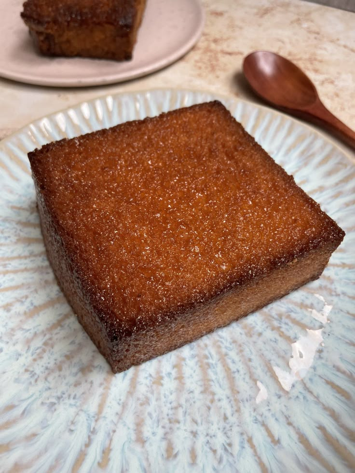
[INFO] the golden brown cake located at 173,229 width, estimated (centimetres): 9.1
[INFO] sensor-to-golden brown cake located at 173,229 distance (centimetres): 26.1
